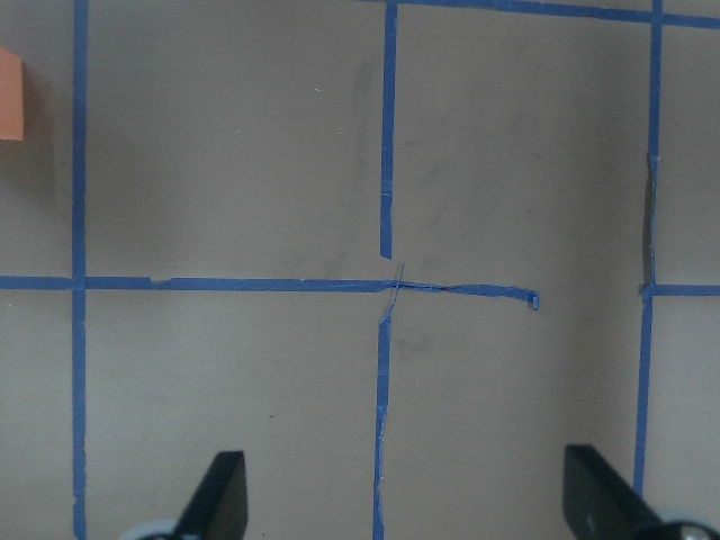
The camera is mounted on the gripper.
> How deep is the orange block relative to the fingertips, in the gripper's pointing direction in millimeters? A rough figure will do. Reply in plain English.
The approach-axis offset between the TCP and the orange block is 243 mm.
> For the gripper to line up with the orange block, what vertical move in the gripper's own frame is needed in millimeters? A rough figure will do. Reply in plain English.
Viewed through the wrist-mounted camera, the orange block is displaced vertically from the gripper's boresight by 187 mm up.
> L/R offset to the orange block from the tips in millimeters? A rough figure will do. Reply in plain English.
Centering the tool tip on the orange block calls for a sideways translation of 275 mm left.
